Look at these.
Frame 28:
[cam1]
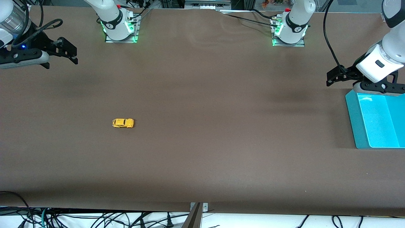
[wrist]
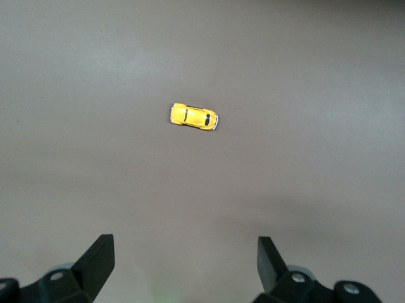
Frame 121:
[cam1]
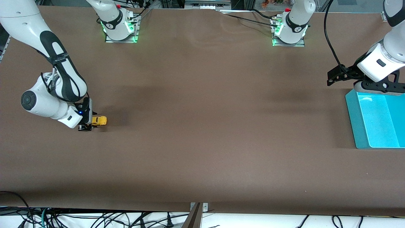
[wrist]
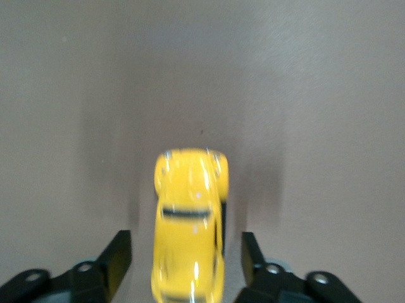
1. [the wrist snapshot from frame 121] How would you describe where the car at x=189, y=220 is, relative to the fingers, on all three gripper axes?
0.003 m to the right / 0.027 m up / 0.029 m back.
